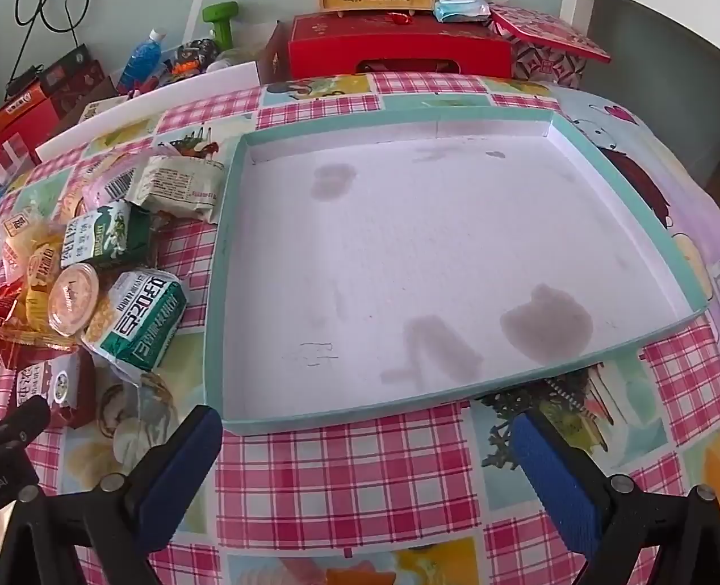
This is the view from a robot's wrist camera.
For this image, is the surface at (335, 364) less than 10 centimetres away from the camera? -> No
Checking: how far is the surface at (413, 19) from my camera right now? Round it. -> Depth: 45 centimetres.
Work out how far the surface at (593, 239) is from the camera's viewpoint. Round it. -> I'd estimate 21 centimetres.
So which is further, the surface at (255, 375) or the surface at (174, 99)? -> The surface at (174, 99), by depth.
How far does the surface at (335, 364) sit from the surface at (213, 140)? Round it. -> Roughly 27 centimetres in a straight line.
From the camera's point of view, which is nearer: the surface at (213, 140) or the surface at (169, 342)? -> It's the surface at (169, 342).
What's the 3D distance the surface at (174, 99) to the surface at (413, 19)? Round it. -> Best guess: 40 centimetres.
